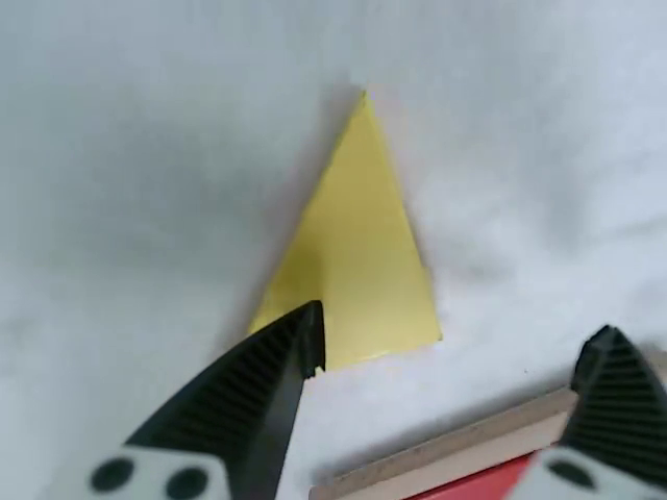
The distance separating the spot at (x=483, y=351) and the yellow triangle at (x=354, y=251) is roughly 54 millimetres.
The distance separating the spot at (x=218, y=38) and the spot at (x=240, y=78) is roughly 11 millimetres.
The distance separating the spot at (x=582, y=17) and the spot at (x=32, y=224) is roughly 159 millimetres.
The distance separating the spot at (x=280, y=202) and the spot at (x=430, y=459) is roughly 96 millimetres.
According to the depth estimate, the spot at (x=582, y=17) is 120 millimetres from the camera.
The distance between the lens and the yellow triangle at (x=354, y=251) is 139 millimetres.
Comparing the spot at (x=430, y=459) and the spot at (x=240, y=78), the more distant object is the spot at (x=430, y=459).
